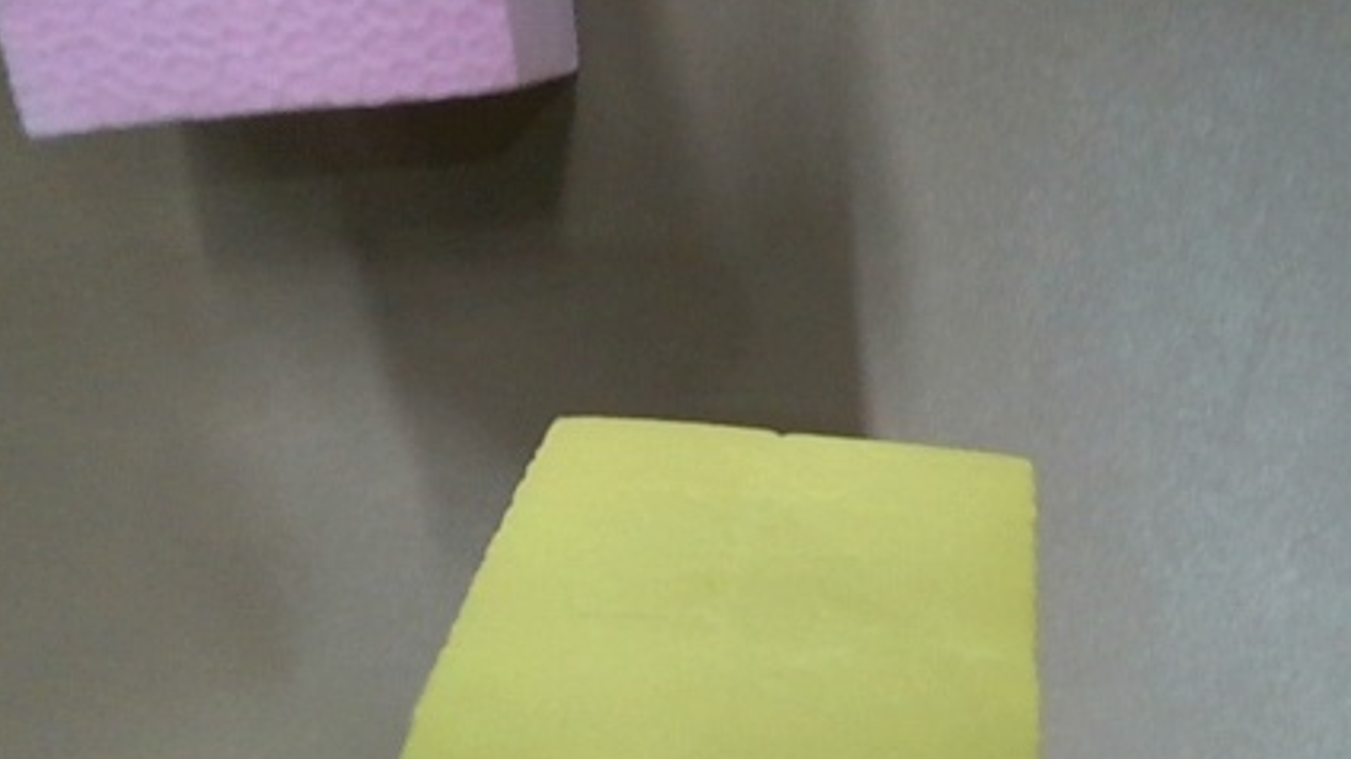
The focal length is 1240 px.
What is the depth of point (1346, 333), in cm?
21.7
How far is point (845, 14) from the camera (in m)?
0.206
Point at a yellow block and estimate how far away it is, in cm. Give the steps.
Position in the image: (728, 751)
Opposite edges: (406, 747), (1037, 747)
Span in pixels = 1037 - 406 = 631 px
Actual span ≈ 5.9 cm
Distance = focal length * actual span / span in pixels = 1240 * 5.9 / 631 = 11.6 cm
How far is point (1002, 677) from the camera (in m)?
0.121
